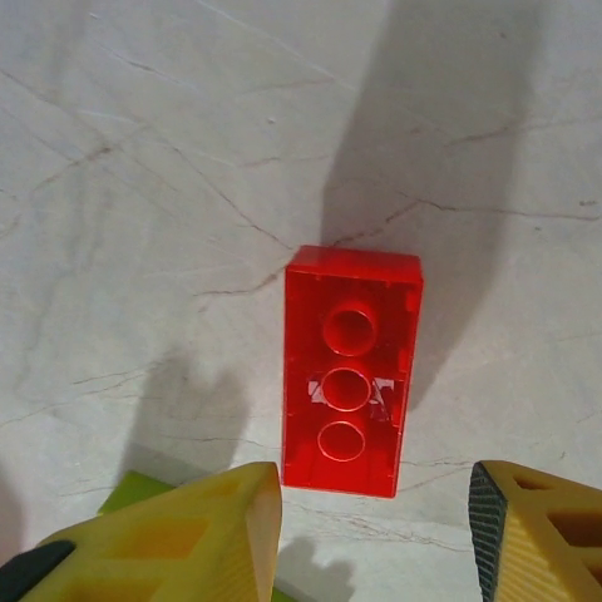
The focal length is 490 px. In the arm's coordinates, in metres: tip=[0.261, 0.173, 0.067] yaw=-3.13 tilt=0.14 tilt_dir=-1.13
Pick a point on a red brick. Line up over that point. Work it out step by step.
Red brick: pixel (349, 370)
Spot straight below the gripper: (382, 403)
Gap right in the picture ≈ -0.008 m
Gap up in the picture ≈ 0.010 m
Picture right, in the arm's axes = (cos(yaw), sin(yaw)) = (cos(-3.13), sin(-3.13)) = (-1.000, -0.012)
Picture up, in the arm's axes = (-sin(yaw), cos(yaw)) = (0.012, -1.000)
Move = gap right * picture right + gap up * picture up = -0.008 * (-1.000, -0.012) + 0.010 * (0.012, -1.000) = (0.008, -0.010) m
Goal = tip + move = (0.261, 0.173) + (0.008, -0.010) = (0.269, 0.163) m
Length of the move = sqrt(0.008^2 + (-0.010)^2) = 0.013 m
Lined up to begin with (within 0.02 m)? 0.013 < 0.02, so yes
